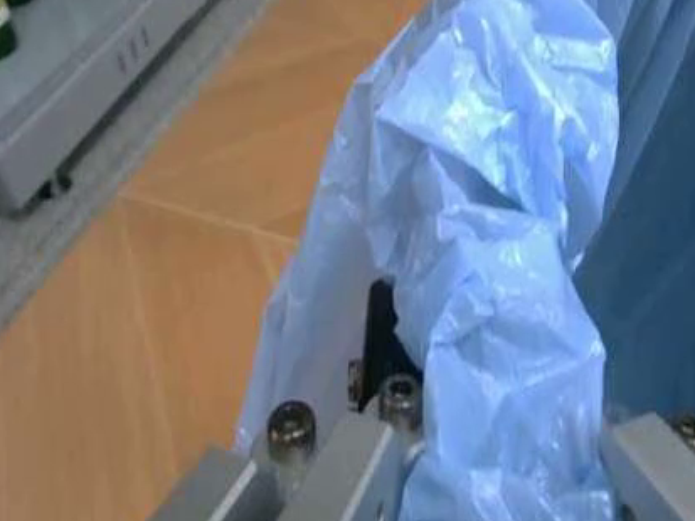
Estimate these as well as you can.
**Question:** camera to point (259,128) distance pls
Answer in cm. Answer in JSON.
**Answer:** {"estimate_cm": 79.0}

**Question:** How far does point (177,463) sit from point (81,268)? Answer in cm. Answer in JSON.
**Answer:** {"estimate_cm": 24.7}

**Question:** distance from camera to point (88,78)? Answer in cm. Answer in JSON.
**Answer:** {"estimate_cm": 74.5}

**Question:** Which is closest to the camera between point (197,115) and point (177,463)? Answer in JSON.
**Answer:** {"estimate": "point (177,463)"}

